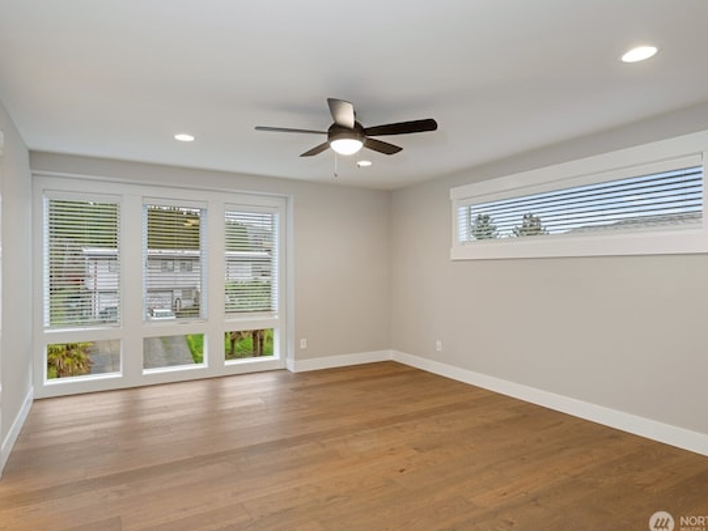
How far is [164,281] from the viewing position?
5.17 metres

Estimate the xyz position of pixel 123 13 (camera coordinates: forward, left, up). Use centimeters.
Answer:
(204, 104, 114)

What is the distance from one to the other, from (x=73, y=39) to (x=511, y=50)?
225cm

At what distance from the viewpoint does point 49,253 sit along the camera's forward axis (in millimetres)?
4574

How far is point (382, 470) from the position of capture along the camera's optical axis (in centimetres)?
297

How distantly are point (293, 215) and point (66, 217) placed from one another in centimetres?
247

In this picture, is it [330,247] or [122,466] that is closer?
[122,466]

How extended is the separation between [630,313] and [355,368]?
332 cm

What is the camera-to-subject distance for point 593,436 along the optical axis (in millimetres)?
3553

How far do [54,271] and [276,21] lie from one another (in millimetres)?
3868

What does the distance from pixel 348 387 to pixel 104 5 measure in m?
4.04

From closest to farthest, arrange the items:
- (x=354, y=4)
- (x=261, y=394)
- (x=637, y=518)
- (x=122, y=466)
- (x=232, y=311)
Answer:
(x=354, y=4) → (x=637, y=518) → (x=122, y=466) → (x=261, y=394) → (x=232, y=311)

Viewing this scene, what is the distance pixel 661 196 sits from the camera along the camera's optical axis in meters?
3.51

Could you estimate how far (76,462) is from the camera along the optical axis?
3072 millimetres

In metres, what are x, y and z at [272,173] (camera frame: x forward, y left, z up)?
(5.32, 0.96, 1.09)

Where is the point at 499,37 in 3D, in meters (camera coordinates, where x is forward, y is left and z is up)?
(2.28, -0.73, 1.15)

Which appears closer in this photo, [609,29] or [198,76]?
[609,29]

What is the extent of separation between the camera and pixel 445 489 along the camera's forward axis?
2715 millimetres

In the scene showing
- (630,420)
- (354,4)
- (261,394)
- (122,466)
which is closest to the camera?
(354,4)

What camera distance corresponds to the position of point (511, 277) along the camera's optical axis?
15.3ft

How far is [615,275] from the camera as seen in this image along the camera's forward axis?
3.76 m

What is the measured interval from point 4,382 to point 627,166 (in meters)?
4.94

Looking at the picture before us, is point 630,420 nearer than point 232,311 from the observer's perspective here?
Yes
